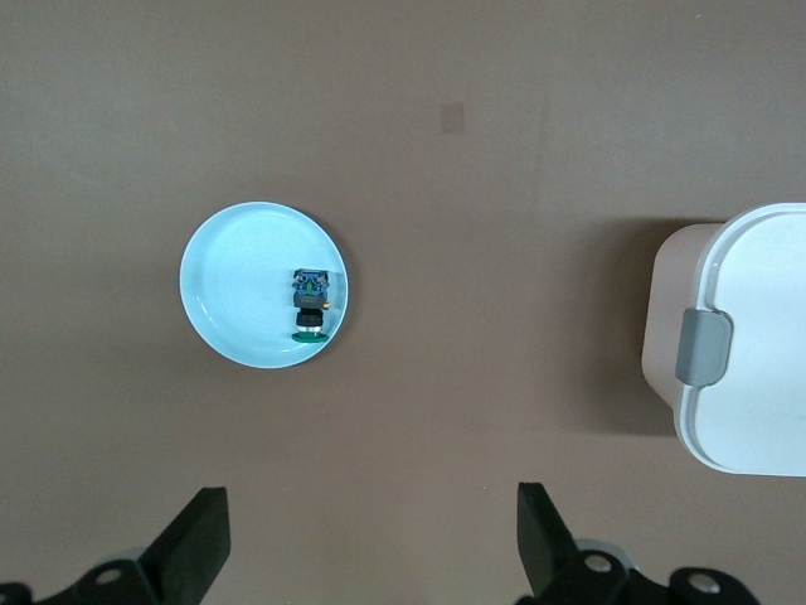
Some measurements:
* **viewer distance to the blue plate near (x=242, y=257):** 54.4 cm
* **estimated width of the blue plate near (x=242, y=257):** 18.4 cm
